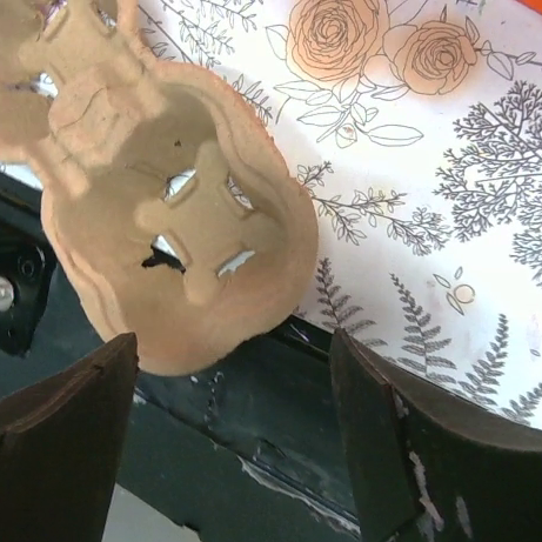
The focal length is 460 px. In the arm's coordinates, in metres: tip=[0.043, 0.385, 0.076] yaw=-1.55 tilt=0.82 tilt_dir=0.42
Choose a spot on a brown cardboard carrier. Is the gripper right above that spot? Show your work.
Brown cardboard carrier: pixel (132, 120)
Going straight down, the gripper lands at: (254, 334)
Error right in the picture ~ -0.050 m
Error up in the picture ~ 0.078 m
Picture right, in the arm's axes = (cos(yaw), sin(yaw)) = (cos(-1.55), sin(-1.55)) = (0.021, -1.000)
Picture up, in the arm's axes = (-sin(yaw), cos(yaw)) = (1.000, 0.021)
Move = error right * picture right + error up * picture up = -0.050 * (0.021, -1.000) + 0.078 * (1.000, 0.021) = (0.077, 0.052) m
Target = tip + move = (0.043, 0.385) + (0.077, 0.052) = (0.120, 0.437) m
Distance to move = sqrt(0.077**2 + 0.052**2) = 0.093 m
Lined up (within 0.02 m)? 0.093 >= 0.02, so no
